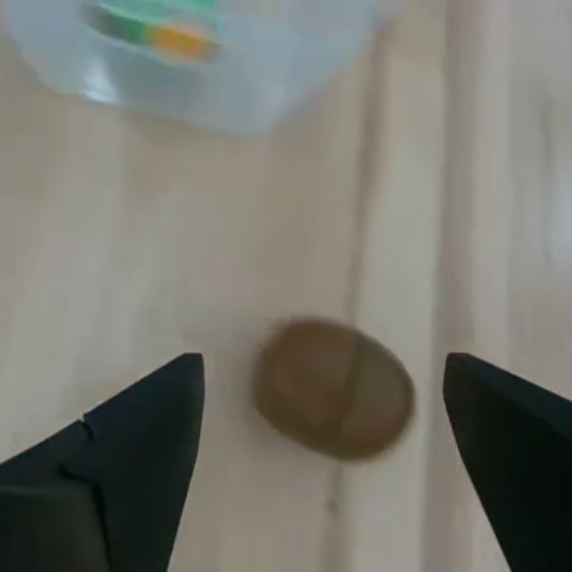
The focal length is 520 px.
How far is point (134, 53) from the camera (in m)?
0.190
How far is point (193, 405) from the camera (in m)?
0.097
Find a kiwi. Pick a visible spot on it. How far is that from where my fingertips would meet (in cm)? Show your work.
Where the fingertips would meet: at (330, 381), depth ≈ 11.0 cm
Kiwi: at (334, 386), depth ≈ 19.1 cm
Forward = object depth - fingertip depth = 19.1 - 11.0 = 8.1 cm
Right of the fingertips ≈ 0.9 cm
Down from the fingertips ≈ 1.6 cm
Distance = sqrt(forward^2 + right^2 + down^2) = sqrt(8.1^2 + 0.9^2 + 1.6^2) = 8.3 cm
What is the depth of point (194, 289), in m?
0.227
